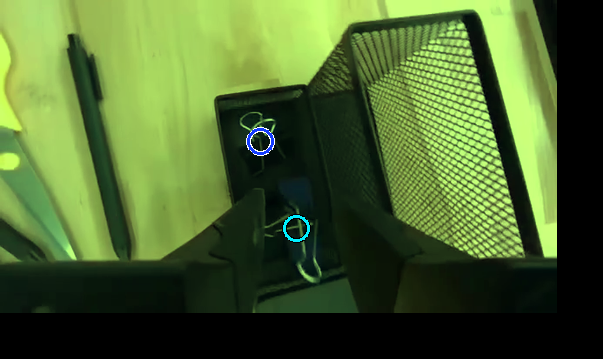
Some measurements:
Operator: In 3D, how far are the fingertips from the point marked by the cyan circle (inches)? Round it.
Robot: 3 inches
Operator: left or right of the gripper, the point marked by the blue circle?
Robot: left
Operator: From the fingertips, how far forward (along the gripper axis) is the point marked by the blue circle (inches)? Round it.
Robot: 3 inches
